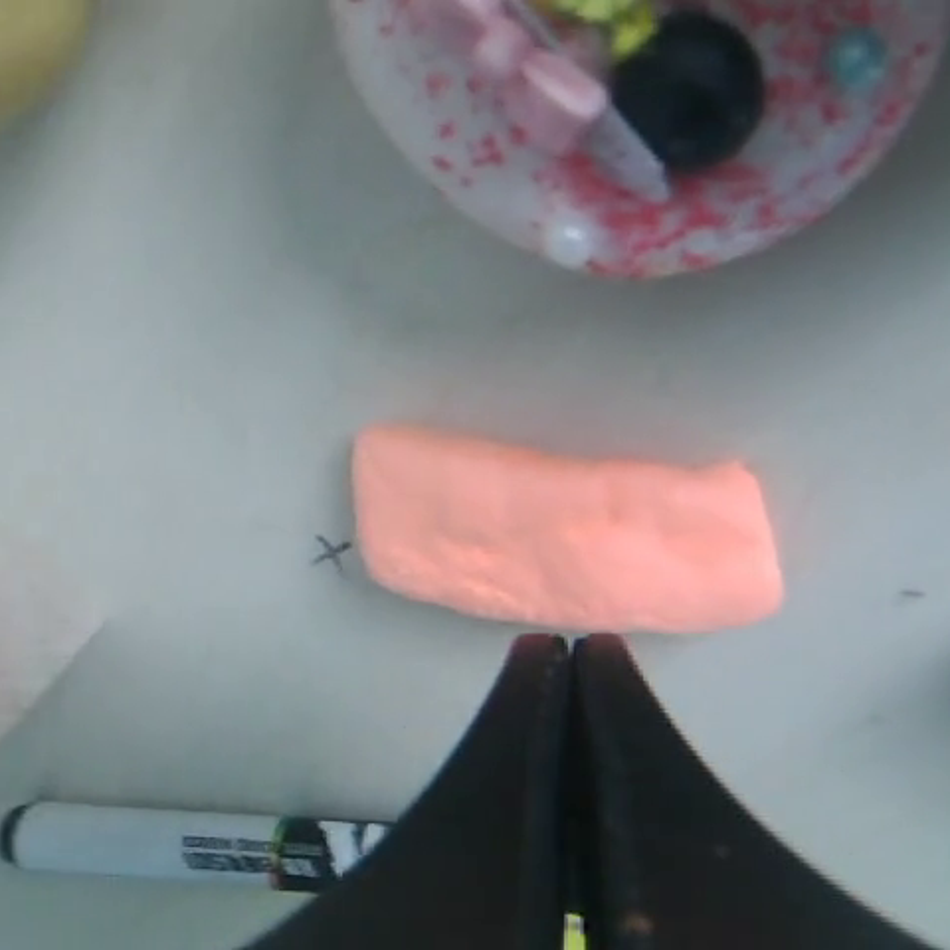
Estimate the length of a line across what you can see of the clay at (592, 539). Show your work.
Actual span ~ 7.5 cm
Edges: (356, 514), (778, 560)
Apparent span = sqrt((778 - 356)**2 + (560 - 514)**2) = 424 px
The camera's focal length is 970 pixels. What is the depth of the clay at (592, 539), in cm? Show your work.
Depth = focal length * actual span / apparent span = 970 * 7.5 / 424 = 17.2 cm
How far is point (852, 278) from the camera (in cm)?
15.0
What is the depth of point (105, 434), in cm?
19.1
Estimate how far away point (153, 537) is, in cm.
20.2
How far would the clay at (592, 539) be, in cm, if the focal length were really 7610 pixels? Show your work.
Depth = focal length * actual span / apparent span = 7610 * 7.5 / 424 = 134.6 cm
